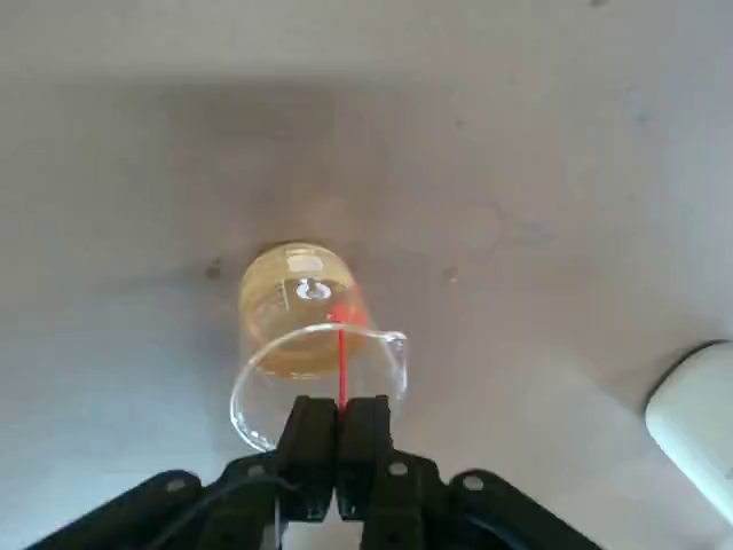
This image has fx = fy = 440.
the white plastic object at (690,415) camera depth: 15.1 in
